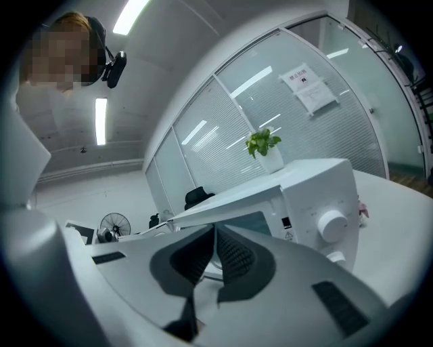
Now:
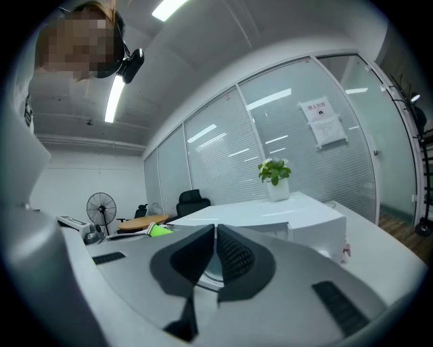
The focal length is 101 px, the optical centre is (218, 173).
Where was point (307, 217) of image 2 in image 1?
[301, 174]
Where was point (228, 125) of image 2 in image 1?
[217, 117]
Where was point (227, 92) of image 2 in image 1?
[207, 84]
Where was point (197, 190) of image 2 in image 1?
[201, 187]
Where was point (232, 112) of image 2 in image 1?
[216, 103]
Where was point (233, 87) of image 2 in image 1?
[211, 78]
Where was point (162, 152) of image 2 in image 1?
[159, 160]
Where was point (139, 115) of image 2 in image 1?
[129, 130]
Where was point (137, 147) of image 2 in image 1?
[135, 161]
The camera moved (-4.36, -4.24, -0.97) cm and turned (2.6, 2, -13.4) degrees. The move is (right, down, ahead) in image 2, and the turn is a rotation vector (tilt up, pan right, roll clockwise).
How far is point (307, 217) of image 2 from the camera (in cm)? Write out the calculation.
Same point in image 1: (301, 174)
Lens distortion: too large to triangulate
Depth by eye ≈ 13.4 cm
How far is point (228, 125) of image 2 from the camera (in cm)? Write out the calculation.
Same point in image 1: (217, 117)
Lens distortion: small
Corrected for the turn = (217, 117) rotated by (-2.6, -2, 13.4) degrees = (226, 124)
Disparity in x = 226 − 228 = -2 px, too small to triangulate
Depth by eye ≈ 118.5 cm
